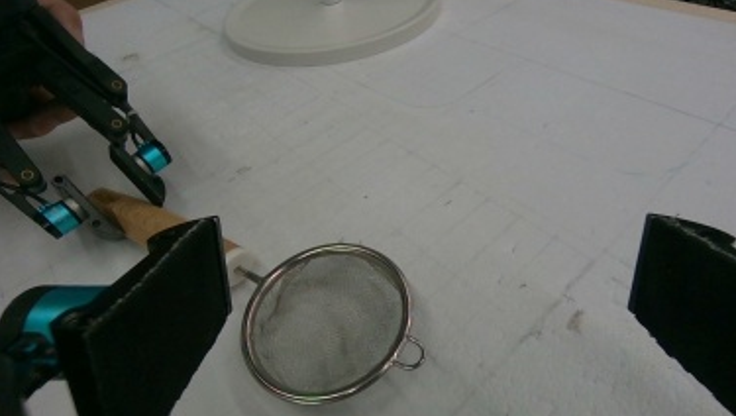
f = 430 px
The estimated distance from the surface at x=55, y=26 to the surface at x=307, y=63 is 168 millimeters.
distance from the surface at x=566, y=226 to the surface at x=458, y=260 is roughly 55 millimeters
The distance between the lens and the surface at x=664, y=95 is 256 millimeters.
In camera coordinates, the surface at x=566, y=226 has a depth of 198 millimeters.
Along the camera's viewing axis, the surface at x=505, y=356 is 160 millimeters out.
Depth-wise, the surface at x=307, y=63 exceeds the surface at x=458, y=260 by 152 millimeters.
